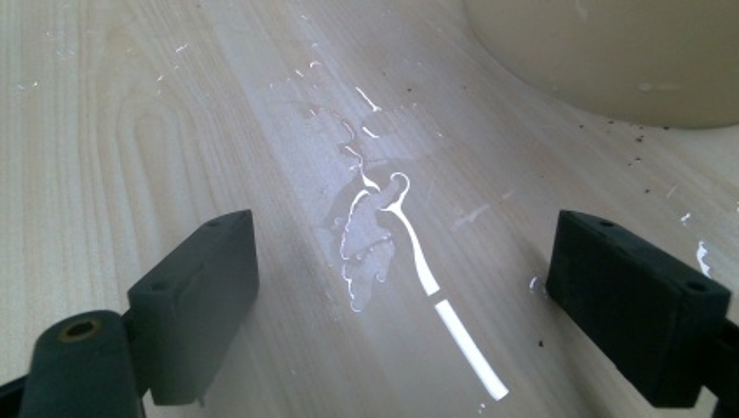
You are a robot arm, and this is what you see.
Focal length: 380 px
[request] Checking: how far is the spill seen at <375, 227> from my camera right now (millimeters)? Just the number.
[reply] 112
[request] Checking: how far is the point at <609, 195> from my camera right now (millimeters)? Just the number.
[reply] 116
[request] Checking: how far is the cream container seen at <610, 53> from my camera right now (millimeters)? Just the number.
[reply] 115
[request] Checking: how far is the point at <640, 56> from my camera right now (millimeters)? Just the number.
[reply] 112
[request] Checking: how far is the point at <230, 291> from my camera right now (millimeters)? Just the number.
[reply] 76
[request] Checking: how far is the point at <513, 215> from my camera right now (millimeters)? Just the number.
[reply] 113
